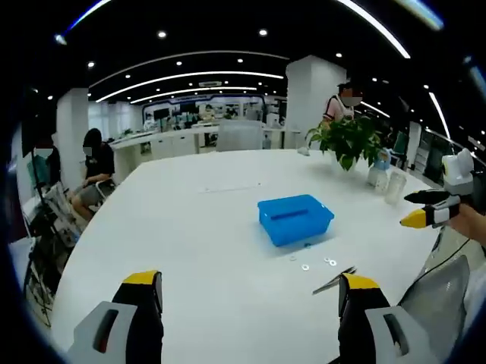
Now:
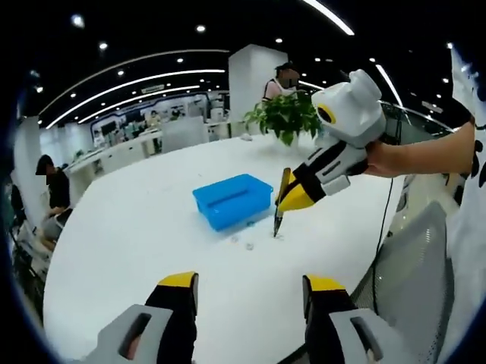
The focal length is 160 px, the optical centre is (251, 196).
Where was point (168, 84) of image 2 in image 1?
[226, 82]
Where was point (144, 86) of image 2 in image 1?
[202, 79]
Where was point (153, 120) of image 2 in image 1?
[206, 114]
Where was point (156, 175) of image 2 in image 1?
[213, 173]
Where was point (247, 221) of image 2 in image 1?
[304, 242]
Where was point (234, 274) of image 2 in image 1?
[288, 292]
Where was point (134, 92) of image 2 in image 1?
[190, 84]
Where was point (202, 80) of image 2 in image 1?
[260, 83]
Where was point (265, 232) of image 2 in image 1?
[320, 256]
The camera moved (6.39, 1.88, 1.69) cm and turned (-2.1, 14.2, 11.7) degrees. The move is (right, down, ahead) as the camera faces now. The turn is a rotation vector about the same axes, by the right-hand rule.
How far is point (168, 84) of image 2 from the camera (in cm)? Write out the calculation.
In image 1: (226, 82)
Lens distortion: too large to triangulate
Depth by eye ≈ 371.8 cm
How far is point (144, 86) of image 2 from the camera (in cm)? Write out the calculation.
In image 1: (202, 79)
Lens distortion: too large to triangulate
Depth by eye ≈ 329.4 cm
